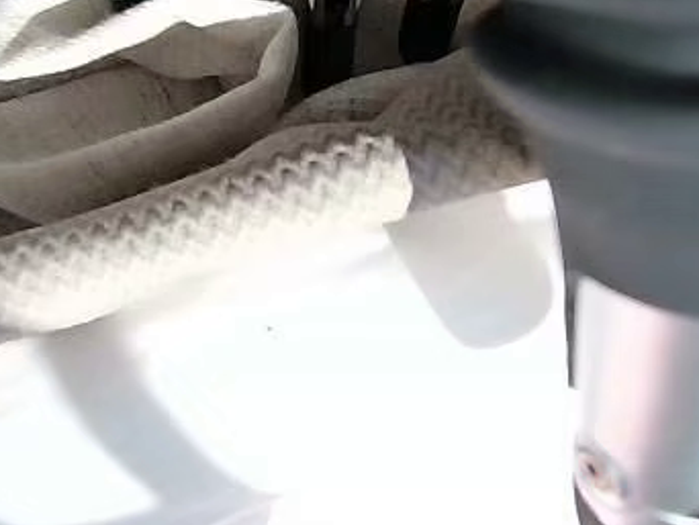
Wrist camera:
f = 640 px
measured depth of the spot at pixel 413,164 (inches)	3.1
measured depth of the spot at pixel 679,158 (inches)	2.3
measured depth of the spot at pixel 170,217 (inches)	2.9
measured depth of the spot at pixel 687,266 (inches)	2.6
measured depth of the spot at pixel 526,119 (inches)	2.6
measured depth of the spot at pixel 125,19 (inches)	4.1
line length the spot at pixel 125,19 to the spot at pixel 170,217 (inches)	2.0
